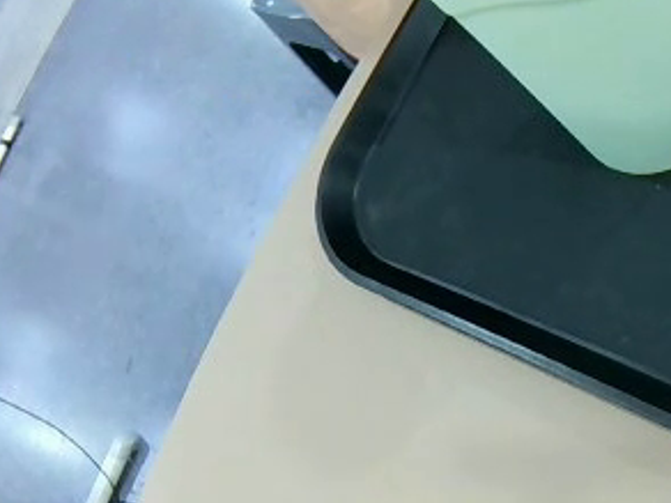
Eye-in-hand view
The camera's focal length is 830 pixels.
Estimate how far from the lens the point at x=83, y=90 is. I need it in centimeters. roughly 267 centimeters
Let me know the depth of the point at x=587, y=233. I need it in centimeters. roughly 31 centimeters
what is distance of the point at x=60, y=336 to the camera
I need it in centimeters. roughly 221 centimeters
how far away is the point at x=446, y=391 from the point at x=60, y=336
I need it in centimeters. roughly 206 centimeters
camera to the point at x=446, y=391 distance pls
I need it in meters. roughly 0.32 meters
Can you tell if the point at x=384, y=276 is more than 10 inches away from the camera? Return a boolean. true
